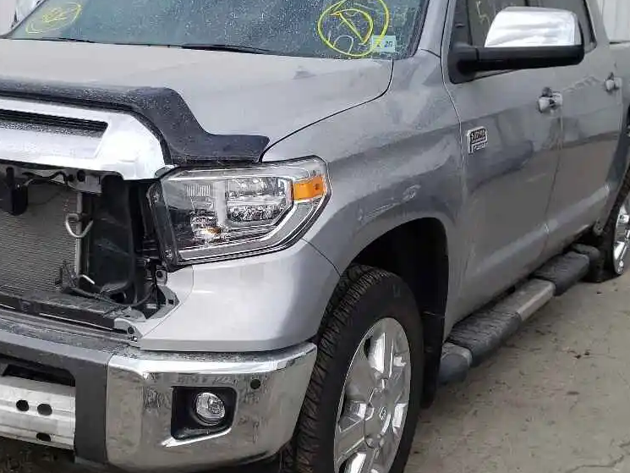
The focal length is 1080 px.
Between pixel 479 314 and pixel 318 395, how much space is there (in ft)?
5.46

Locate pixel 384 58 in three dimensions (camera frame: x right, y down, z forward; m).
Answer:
(0.22, -0.58, 3.58)

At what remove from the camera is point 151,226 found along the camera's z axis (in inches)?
106

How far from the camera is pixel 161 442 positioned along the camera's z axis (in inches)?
103

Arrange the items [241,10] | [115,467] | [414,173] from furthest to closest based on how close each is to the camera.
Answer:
1. [241,10]
2. [414,173]
3. [115,467]

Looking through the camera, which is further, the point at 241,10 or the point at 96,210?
the point at 241,10

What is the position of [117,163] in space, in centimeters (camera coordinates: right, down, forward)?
(-48, -18, 262)

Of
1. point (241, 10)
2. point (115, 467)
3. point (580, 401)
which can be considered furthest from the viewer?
point (580, 401)

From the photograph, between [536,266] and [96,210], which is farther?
[536,266]

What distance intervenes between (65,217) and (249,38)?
114 centimetres

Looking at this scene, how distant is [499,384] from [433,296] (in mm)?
1381

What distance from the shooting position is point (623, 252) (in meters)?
6.94

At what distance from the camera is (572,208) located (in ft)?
17.2

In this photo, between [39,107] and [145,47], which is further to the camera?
[145,47]

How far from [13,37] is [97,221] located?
65.0 inches

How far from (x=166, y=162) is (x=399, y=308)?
98 cm

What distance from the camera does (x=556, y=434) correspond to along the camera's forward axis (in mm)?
4314

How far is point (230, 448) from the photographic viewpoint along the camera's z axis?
269cm

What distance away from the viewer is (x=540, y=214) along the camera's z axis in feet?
15.4

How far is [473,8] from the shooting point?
13.6 ft

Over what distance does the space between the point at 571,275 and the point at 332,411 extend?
8.99 feet

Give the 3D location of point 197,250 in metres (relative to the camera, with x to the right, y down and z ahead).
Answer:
(-0.29, 0.03, 2.68)

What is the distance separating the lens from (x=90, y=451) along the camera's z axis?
8.62 ft
